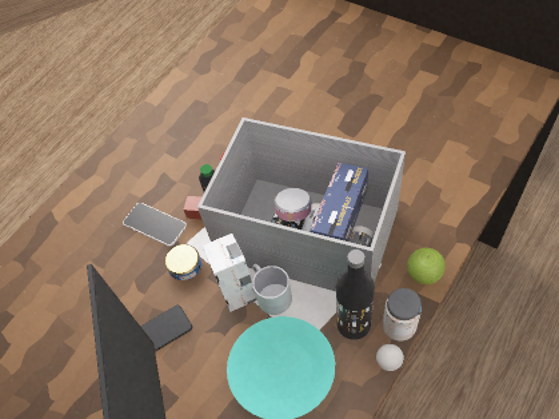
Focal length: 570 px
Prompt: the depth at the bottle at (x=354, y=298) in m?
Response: 1.09 m

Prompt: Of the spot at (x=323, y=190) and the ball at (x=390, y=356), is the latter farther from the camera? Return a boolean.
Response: False

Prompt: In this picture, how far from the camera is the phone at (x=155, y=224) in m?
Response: 1.47 m

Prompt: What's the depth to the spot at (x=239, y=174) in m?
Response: 1.39 m

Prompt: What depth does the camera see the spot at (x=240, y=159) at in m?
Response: 1.38 m

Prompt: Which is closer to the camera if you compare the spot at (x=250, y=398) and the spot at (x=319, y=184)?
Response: The spot at (x=250, y=398)

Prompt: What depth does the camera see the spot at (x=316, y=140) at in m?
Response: 1.31 m

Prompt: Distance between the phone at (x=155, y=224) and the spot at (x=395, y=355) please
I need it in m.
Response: 0.69 m

